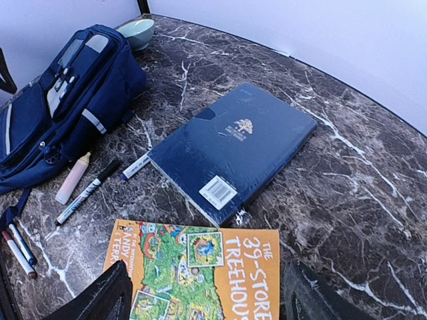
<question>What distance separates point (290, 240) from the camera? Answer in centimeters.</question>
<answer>About 25.0 centimeters from the camera.</answer>
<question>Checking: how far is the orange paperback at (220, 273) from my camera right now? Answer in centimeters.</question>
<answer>It's 21.8 centimeters away.</answer>
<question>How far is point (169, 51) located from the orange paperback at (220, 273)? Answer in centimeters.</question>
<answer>I'd say 51.3 centimeters.</answer>
